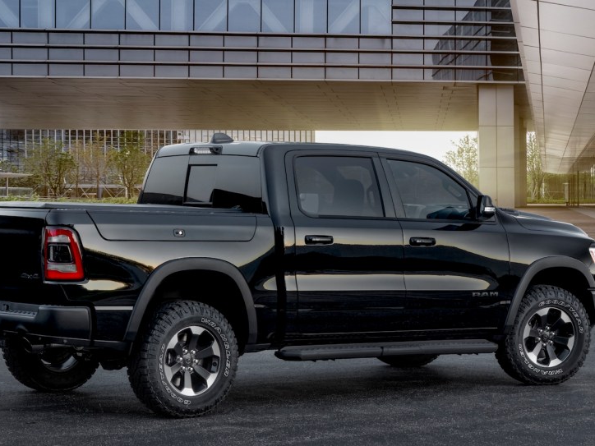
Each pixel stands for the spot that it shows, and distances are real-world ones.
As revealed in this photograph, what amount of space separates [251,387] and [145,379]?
5.24ft

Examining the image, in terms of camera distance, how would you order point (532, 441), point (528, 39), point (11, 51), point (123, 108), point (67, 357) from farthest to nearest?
1. point (123, 108)
2. point (11, 51)
3. point (528, 39)
4. point (67, 357)
5. point (532, 441)

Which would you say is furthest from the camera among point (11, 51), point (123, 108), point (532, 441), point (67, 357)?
point (123, 108)

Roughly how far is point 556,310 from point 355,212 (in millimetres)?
1895

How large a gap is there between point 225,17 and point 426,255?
124ft

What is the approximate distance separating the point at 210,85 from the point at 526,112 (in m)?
18.9

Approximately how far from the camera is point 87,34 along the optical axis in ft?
145

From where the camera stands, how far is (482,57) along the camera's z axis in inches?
1737

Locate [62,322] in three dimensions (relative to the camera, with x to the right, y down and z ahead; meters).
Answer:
(-1.36, 0.58, 6.00)

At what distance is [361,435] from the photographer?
20.1 feet

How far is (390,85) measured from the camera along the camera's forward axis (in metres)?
44.7

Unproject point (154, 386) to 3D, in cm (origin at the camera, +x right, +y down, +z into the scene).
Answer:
(-88, 100, 637)

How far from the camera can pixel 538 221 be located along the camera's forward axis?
8.11 metres

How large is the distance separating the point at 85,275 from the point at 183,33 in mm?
38724

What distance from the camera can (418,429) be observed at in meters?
6.27

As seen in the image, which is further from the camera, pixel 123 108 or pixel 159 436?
pixel 123 108

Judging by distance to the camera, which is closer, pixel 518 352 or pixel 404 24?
pixel 518 352

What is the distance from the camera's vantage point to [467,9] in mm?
43352

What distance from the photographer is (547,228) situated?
8.08 meters

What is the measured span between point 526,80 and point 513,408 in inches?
1138

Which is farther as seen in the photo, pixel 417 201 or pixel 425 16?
pixel 425 16

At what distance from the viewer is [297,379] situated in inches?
325

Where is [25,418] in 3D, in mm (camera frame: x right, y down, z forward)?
(-1718, 1234, 6522)
